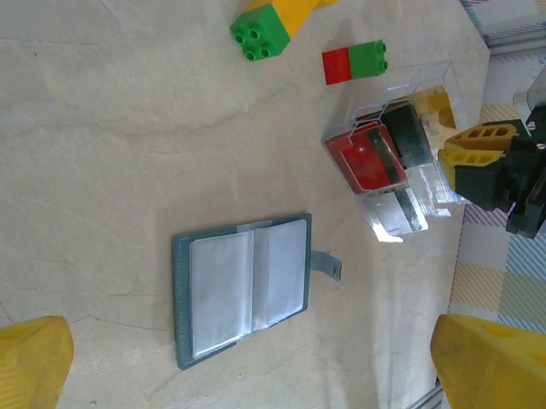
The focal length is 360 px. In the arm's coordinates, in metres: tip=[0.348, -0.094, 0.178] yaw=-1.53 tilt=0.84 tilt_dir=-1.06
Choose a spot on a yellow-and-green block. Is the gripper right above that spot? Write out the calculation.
Yellow-and-green block: at (276, 15)
Spot straight below the gripper: (53, 241)
Gap right in the image ≈ 0.147 m
Gap up in the image ≈ 0.151 m
Image right, in the arm's axes = (cos(yaw), sin(yaw)) = (cos(-1.53), sin(-1.53)) = (0.041, -0.999)
Image up, in the arm's axes = (-sin(yaw), cos(yaw)) = (0.999, 0.041)
Move = gap right · image right + gap up · image up = 0.147 · (0.041, -0.999) + 0.151 · (0.999, 0.041) = (0.157, -0.141) m
Target = tip + move = (0.348, -0.094) + (0.157, -0.141) = (0.505, -0.235) m
Distance to move = √(0.157² + (-0.141)²) = 0.211 m
Lined up (within 0.02 m)? 0.211 ≥ 0.02, so no
